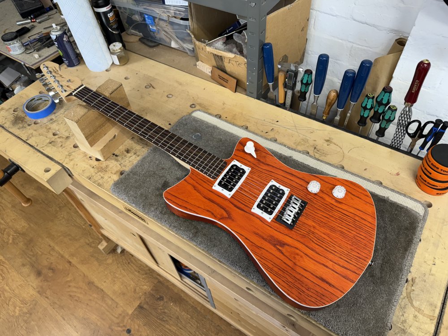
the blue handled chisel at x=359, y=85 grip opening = 27 millimetres
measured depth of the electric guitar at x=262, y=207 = 860 millimetres
